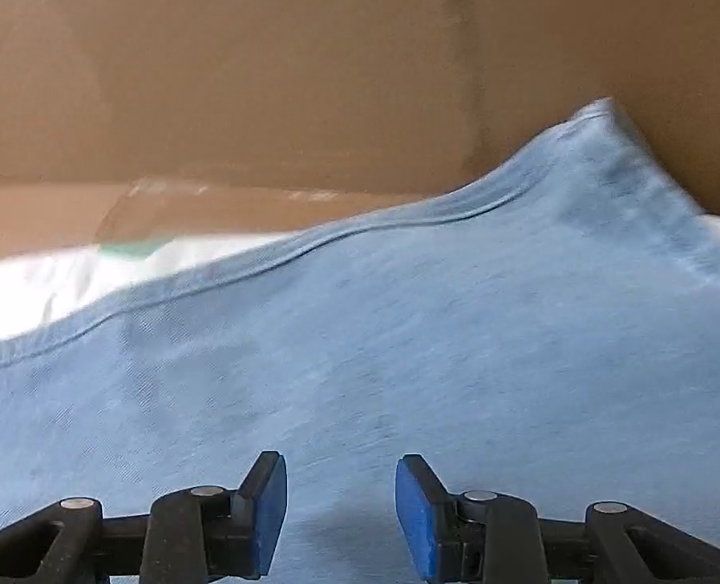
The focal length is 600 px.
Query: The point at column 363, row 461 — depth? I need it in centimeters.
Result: ~18.5 centimeters.
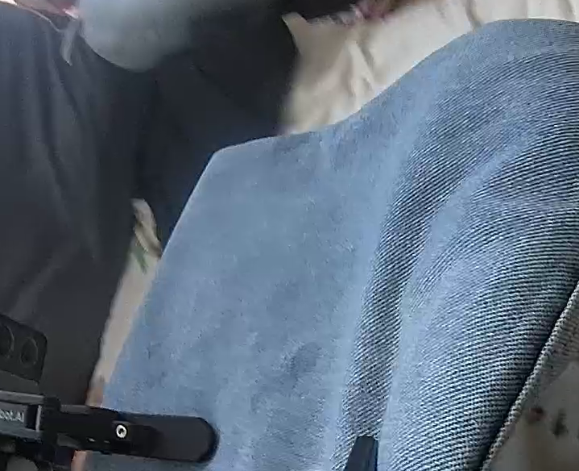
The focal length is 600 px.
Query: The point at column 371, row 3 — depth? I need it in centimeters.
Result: ~58.0 centimeters.
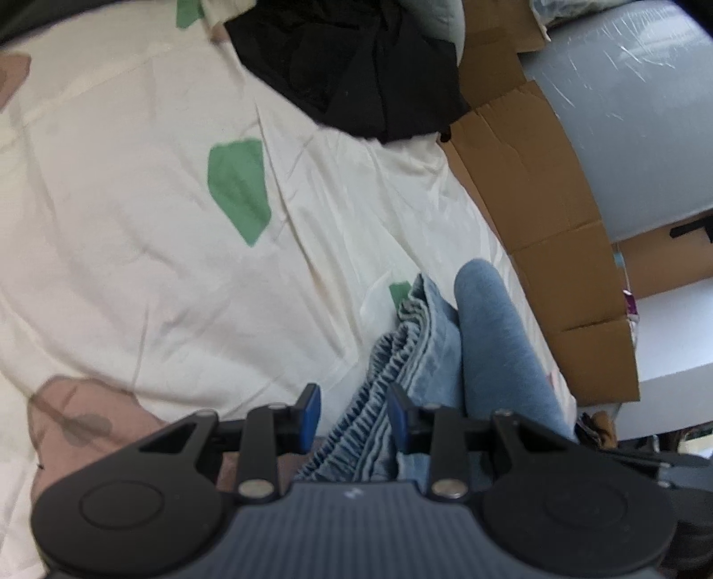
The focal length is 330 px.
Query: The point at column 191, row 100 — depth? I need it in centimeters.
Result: ~19.3 centimeters.
